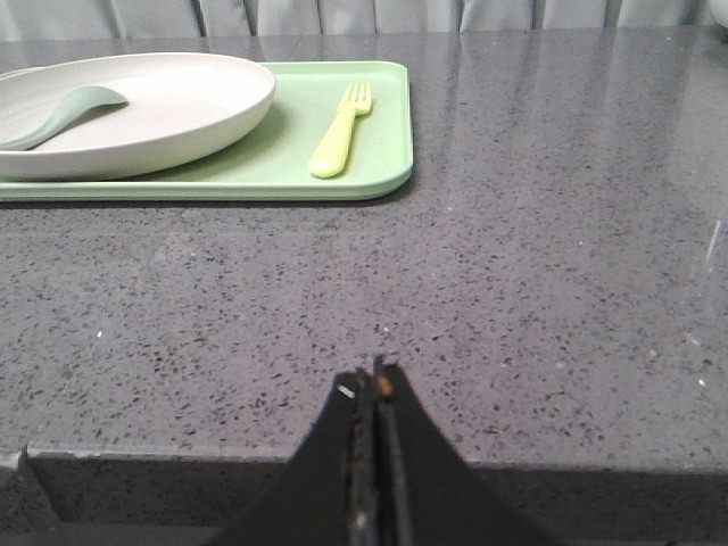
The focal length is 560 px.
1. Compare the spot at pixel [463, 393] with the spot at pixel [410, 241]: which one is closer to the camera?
The spot at pixel [463, 393].
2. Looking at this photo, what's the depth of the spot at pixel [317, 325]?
Roughly 227mm.
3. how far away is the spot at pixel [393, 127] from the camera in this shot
Roughly 408mm.
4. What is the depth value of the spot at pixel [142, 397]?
Roughly 197mm.
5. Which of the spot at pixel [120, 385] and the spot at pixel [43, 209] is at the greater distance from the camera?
The spot at pixel [43, 209].
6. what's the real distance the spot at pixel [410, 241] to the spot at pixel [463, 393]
Roughly 102mm.
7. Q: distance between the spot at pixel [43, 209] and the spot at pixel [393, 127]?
Roughly 232mm.
